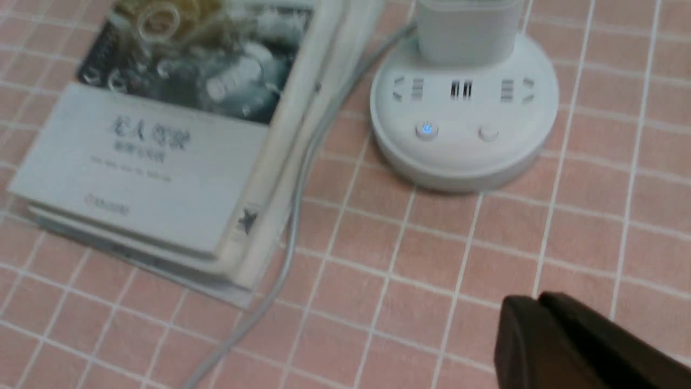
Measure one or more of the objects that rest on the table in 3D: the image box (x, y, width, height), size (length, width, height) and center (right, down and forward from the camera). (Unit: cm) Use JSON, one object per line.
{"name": "white round power strip", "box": [370, 35, 189, 157], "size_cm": [13.1, 11.8, 3.1], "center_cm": [8.6, -5.9, 36.7]}

